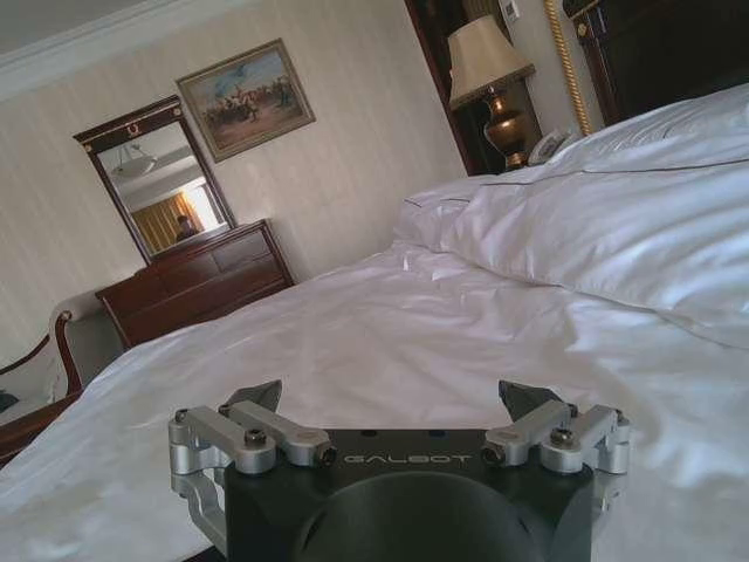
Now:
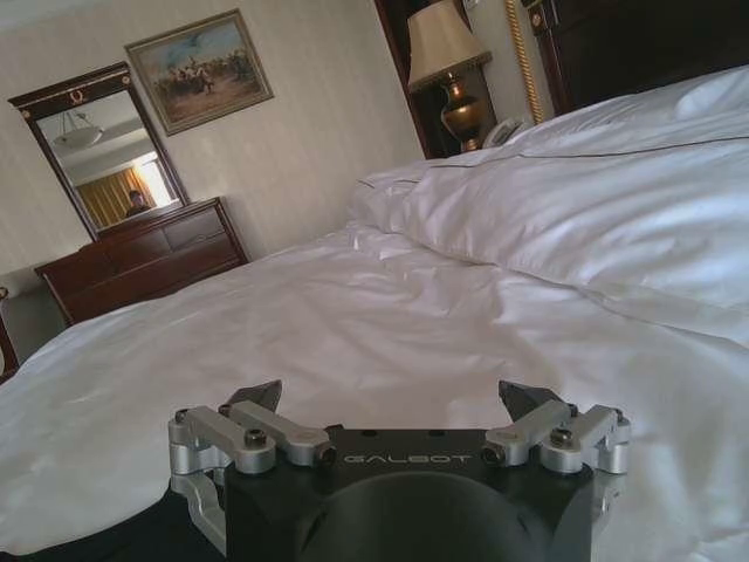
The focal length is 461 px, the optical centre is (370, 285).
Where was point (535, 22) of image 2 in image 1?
[581, 32]
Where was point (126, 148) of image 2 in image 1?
[176, 175]
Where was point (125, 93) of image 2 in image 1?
[177, 123]
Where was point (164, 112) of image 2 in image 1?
[212, 140]
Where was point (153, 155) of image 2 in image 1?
[201, 180]
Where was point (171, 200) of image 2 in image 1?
[219, 224]
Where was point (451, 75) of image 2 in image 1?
[493, 90]
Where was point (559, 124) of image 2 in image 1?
[612, 135]
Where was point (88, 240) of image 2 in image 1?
[142, 265]
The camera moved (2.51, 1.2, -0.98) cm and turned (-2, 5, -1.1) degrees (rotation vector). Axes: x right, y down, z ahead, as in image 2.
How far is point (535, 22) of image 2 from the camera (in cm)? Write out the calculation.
In image 1: (581, 32)
Lens distortion: small
Corrected for the turn = (581, 32) rotated by (2, -5, 1.1) degrees = (542, 24)
Disparity in x = 542 - 535 = 7 px, too small to triangulate
Depth ~ 178.5 cm
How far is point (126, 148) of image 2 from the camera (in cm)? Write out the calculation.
In image 1: (176, 175)
Lens distortion: small
Corrected for the turn = (176, 175) rotated by (2, -5, 1.1) degrees = (127, 148)
Disparity in x = 127 - 126 = 1 px, too small to triangulate
Depth ~ 308.6 cm
